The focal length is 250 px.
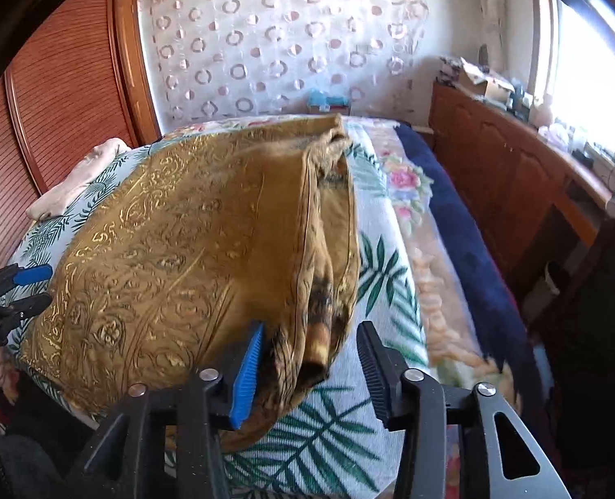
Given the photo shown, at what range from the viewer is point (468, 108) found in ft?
3.769

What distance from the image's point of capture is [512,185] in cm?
89.1

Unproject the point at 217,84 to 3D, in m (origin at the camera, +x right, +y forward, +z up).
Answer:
(-0.728, 1.661, 1.340)

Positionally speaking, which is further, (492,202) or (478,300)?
(492,202)

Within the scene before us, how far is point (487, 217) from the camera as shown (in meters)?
1.122

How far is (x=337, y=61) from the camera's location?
4.998ft

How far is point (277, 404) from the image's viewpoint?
0.087 metres

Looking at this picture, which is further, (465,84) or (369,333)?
(465,84)

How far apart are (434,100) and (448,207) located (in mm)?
1506

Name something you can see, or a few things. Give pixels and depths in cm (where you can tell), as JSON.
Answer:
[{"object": "white palm-leaf spread", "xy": [334, 430]}, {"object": "floral blanket", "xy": [403, 181], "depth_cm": 75.2}]

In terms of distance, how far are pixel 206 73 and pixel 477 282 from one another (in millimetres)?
2210

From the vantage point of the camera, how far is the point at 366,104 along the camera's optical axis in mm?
1720

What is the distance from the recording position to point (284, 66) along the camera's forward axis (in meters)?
1.572

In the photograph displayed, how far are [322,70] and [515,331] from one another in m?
1.970

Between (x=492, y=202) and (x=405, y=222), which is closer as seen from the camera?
(x=405, y=222)

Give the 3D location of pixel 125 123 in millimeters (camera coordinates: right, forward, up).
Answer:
(-977, 994, 700)

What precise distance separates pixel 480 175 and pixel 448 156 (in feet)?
1.366

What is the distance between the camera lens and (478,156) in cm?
114.8
